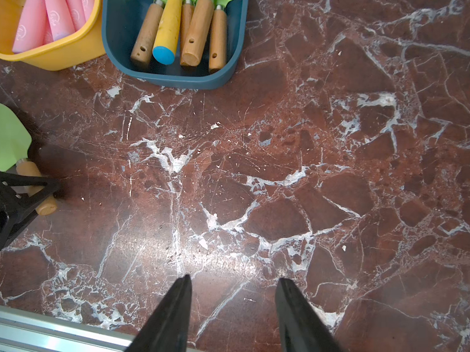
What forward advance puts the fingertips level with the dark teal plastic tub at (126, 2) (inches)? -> About 10.6 inches.
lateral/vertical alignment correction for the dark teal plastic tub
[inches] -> Left 5.5 inches / up 5.7 inches.
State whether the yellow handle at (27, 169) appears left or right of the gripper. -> Left.
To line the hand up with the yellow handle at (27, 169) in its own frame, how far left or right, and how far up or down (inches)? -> Left 11.8 inches / down 1.9 inches.
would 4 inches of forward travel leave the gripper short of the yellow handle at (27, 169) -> Yes.
